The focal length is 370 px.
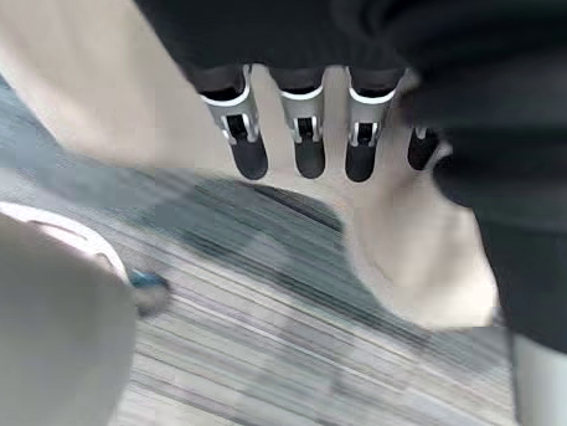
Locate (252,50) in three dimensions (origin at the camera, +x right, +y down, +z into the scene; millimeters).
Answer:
(-7, -38, 87)

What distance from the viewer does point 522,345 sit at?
0.072m

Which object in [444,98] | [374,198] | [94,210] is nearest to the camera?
[444,98]

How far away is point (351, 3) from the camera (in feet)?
0.208

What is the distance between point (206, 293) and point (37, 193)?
27.5 cm

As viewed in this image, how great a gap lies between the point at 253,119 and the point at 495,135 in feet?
0.319

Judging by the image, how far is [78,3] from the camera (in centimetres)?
19.3

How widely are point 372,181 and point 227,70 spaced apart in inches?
4.05

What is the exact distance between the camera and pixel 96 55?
205mm

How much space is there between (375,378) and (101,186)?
21.19 inches

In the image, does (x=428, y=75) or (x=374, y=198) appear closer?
(x=428, y=75)

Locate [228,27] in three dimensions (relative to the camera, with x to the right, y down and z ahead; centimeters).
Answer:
(-1.2, -4.0, 8.1)

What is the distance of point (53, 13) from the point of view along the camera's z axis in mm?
196

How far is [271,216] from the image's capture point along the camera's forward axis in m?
0.599

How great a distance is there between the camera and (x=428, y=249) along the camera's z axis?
6.81 inches

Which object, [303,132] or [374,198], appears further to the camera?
[374,198]

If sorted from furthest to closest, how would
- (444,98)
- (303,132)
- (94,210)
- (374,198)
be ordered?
(94,210) > (374,198) > (303,132) > (444,98)

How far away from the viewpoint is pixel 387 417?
0.667 meters

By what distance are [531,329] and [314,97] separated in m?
0.100

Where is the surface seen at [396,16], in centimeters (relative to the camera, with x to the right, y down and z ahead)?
(1.9, -3.2, 5.9)

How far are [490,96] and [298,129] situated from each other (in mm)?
103

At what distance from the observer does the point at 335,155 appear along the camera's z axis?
7.58 inches

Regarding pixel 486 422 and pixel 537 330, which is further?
pixel 486 422
